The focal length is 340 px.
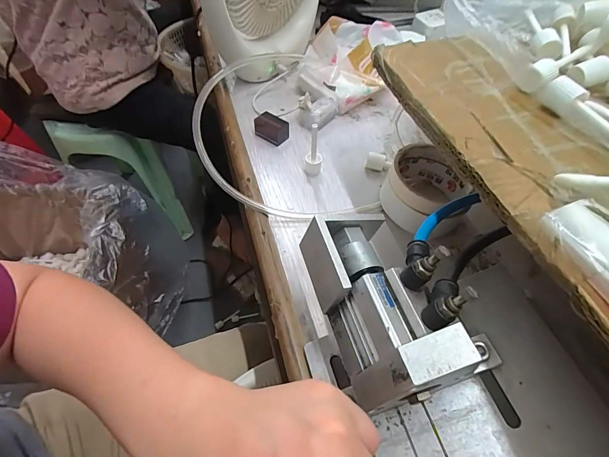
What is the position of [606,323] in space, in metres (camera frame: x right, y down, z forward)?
(0.126, 0.040, 0.144)

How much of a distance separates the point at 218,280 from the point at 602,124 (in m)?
1.016

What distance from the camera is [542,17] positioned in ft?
1.035

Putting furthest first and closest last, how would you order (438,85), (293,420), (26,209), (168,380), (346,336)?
(26,209)
(438,85)
(346,336)
(168,380)
(293,420)

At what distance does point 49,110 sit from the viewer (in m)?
0.883

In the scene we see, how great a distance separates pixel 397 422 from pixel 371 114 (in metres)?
0.381

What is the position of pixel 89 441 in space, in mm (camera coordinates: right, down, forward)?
(-214, 211, 341)

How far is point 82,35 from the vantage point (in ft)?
2.207

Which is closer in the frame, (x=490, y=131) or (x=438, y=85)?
(x=490, y=131)

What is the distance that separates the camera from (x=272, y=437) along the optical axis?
14.3 centimetres

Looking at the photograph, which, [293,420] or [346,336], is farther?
[346,336]

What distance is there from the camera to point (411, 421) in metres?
0.221

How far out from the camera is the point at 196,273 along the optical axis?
113.2 cm

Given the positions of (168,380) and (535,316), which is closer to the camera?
(168,380)

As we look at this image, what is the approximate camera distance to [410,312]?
0.653 ft

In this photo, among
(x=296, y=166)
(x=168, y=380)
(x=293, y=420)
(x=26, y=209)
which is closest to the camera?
(x=293, y=420)

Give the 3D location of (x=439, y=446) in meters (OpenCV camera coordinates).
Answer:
(0.083, 0.134, 0.211)

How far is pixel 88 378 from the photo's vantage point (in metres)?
0.194

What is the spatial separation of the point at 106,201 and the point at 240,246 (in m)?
0.425

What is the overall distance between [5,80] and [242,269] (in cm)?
97.6

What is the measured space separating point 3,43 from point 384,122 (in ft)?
4.289

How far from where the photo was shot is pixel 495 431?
0.676ft

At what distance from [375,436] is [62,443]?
0.332 meters
